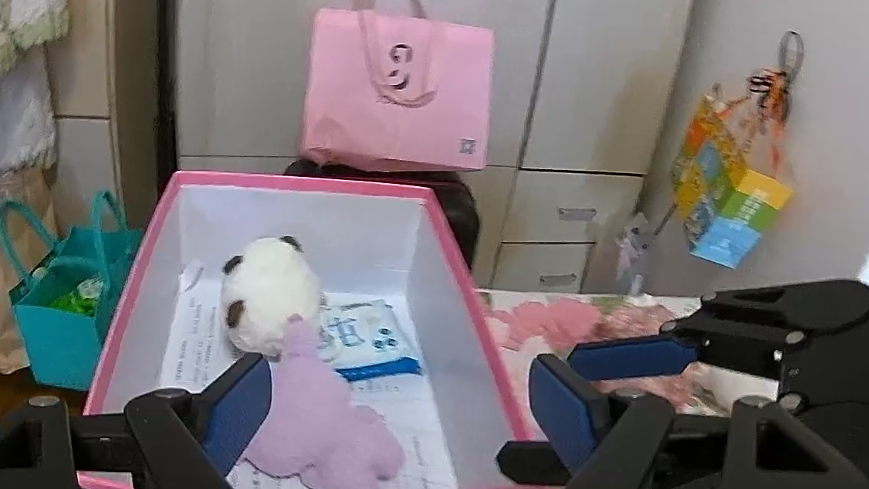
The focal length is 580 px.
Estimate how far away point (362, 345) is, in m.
0.42
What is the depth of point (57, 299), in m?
0.94
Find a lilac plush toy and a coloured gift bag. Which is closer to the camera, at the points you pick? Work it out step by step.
Lilac plush toy: pixel (338, 445), depth ≈ 31.9 cm
Coloured gift bag: pixel (397, 93), depth ≈ 96.1 cm
Comparison: 31.9 < 96.1
Answer: lilac plush toy
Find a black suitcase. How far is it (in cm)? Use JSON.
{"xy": [458, 204], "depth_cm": 100.9}
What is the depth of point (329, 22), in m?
0.94
